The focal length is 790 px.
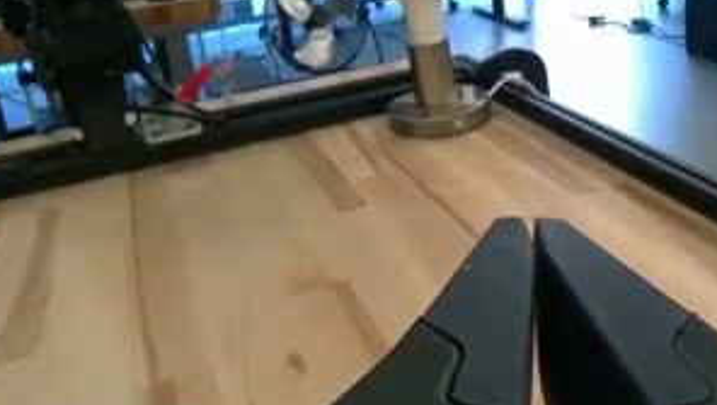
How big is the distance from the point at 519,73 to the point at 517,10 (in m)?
4.384

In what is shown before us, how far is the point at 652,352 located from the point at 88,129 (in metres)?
0.710

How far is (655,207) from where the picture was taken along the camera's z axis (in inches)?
20.43

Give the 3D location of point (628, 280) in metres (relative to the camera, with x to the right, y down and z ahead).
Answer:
(0.029, 0.008, 0.084)

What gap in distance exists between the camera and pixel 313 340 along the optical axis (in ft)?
1.465

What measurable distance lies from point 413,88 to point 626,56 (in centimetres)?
342.2

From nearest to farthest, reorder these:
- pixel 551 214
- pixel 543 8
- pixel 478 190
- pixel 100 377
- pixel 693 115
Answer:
pixel 100 377, pixel 551 214, pixel 478 190, pixel 693 115, pixel 543 8

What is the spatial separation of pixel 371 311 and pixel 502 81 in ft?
1.256

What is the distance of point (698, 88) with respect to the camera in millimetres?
3309

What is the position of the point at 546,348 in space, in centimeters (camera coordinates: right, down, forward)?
(2.3, 1.7, 9.4)

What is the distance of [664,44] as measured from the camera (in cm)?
396.9

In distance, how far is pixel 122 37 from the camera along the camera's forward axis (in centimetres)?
68.5

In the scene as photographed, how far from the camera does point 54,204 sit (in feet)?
2.283

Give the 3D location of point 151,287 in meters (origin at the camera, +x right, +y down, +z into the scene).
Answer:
(-0.129, 0.052, 0.534)

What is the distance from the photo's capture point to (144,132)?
0.757m

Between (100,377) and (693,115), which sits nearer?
(100,377)

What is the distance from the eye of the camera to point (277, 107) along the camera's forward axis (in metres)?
0.823

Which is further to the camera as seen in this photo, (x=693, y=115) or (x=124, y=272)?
(x=693, y=115)

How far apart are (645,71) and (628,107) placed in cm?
53.9

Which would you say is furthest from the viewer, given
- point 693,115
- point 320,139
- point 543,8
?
point 543,8

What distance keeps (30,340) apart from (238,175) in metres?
0.244

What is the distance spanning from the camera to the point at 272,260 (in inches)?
21.24

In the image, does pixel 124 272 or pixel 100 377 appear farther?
pixel 124 272
